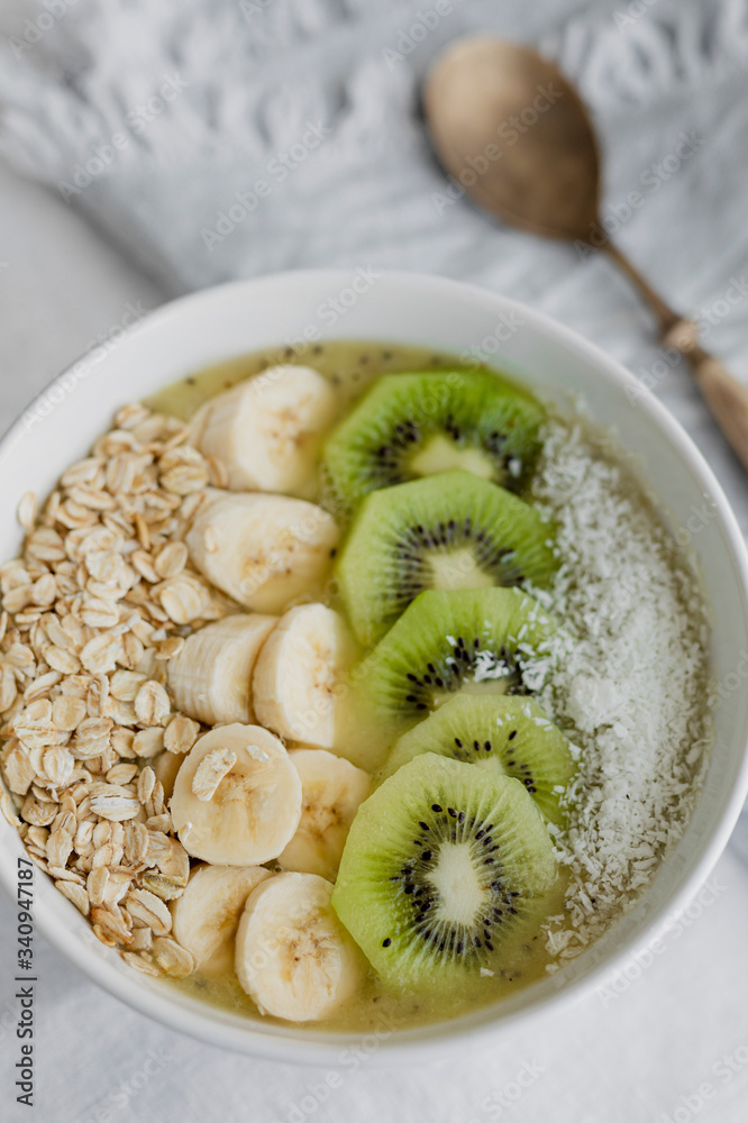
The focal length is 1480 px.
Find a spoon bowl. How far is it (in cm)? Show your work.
Pixel: (516, 137)
Edges: (450, 49), (587, 240)
Size in pixels = √((587 - 450)² + (240 - 49)²) = 235 px
Real size ≈ 5.8 cm
Distance = focal length · real size / size in pixels = 1480 · 5.8 / 235 = 36.5 cm
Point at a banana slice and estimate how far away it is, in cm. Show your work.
Pixel: (295, 949)
Edges: (277, 874), (312, 1020)
Size in pixels = √((312 - 277)² + (1020 - 874)²) = 150 px
Real size ≈ 2.8 cm
Distance = focal length · real size / size in pixels = 1480 · 2.8 / 150 = 27.6 cm
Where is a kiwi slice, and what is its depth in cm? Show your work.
Pixel: (443, 874)
Edges: (393, 988), (490, 773)
Size in pixels = √((490 - 393)² + (988 - 773)²) = 236 px
Real size ≈ 4.4 cm
Distance = focal length · real size / size in pixels = 1480 · 4.4 / 236 = 27.6 cm
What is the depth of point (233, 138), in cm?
36.4
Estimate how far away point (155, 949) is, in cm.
27.5
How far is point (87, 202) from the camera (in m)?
0.36
